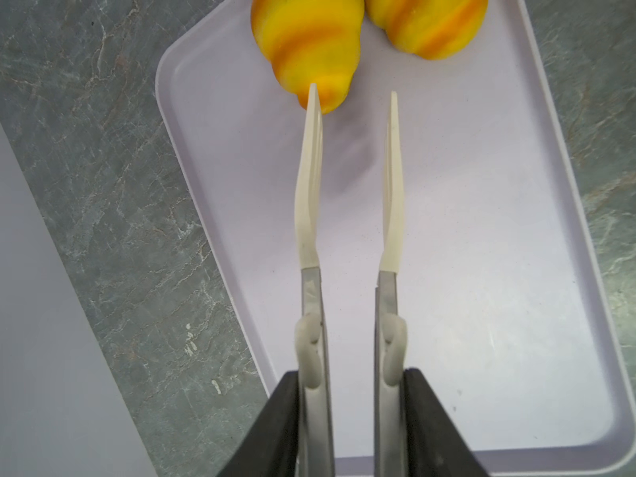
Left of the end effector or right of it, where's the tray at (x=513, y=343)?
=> right
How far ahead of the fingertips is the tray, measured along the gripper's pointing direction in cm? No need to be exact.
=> 8 cm
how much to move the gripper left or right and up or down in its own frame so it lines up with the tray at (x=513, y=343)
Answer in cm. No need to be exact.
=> 12 cm right / 6 cm down
